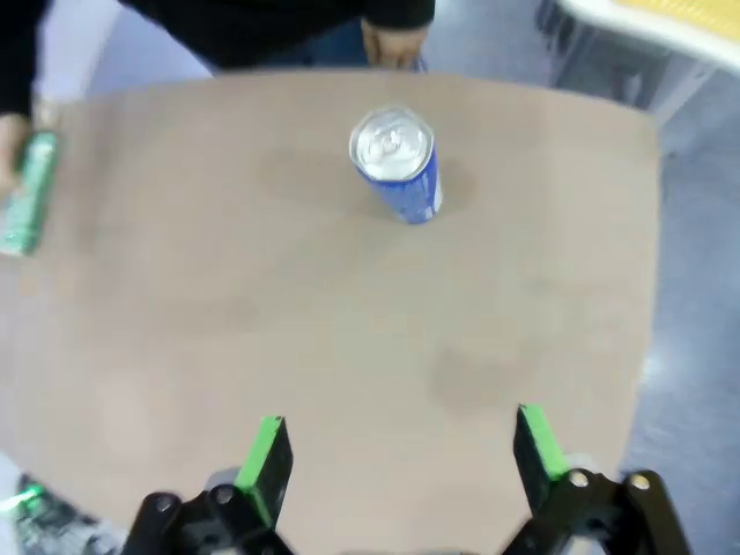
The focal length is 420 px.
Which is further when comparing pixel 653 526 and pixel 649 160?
pixel 649 160

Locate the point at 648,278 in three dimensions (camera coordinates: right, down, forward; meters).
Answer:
(0.239, -0.009, 0.317)

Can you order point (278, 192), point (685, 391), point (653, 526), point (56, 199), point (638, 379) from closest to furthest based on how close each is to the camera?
point (653, 526) < point (638, 379) < point (278, 192) < point (56, 199) < point (685, 391)

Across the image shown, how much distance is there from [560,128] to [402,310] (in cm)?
21.7

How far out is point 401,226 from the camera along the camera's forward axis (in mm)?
356

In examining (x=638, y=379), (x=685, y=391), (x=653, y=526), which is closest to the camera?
(x=653, y=526)

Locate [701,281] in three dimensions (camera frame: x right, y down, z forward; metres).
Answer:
(1.125, -0.023, 1.151)

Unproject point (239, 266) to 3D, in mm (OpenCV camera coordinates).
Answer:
(-129, -21, 383)

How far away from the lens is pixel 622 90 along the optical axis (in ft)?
3.669

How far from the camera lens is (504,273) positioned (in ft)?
1.111

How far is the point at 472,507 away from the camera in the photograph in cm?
33.4

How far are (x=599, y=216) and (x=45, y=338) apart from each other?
656 mm

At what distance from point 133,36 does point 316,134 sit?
1776 millimetres

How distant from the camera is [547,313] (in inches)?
13.01

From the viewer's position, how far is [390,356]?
0.353 m

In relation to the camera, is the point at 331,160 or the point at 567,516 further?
the point at 331,160

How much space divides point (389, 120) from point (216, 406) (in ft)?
1.003

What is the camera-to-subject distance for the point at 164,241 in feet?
1.318

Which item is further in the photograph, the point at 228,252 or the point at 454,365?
the point at 228,252

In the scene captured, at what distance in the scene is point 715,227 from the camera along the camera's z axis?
114.2 centimetres

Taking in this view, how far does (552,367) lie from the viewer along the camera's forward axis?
1.076 feet

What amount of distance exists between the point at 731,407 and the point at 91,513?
1827 mm

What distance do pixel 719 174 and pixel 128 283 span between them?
1751 mm
